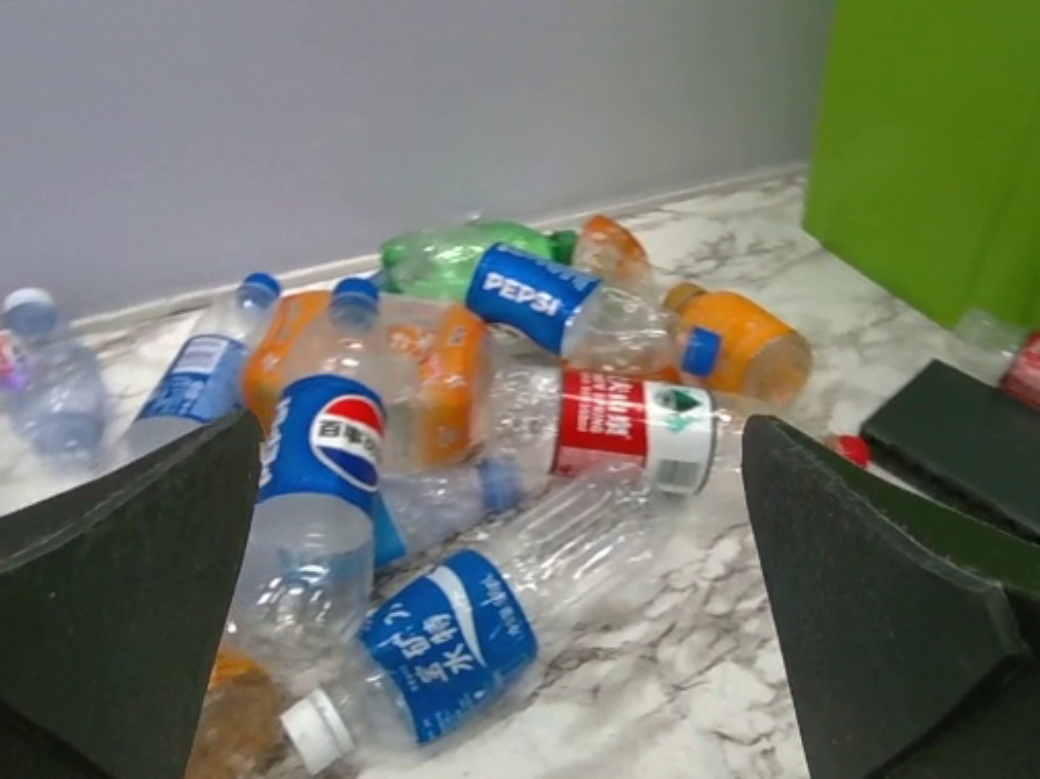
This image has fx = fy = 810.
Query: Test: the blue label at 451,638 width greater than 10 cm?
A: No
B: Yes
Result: A
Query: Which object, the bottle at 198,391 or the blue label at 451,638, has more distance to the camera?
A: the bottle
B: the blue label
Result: A
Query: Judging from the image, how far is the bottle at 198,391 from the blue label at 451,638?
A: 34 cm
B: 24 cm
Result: B
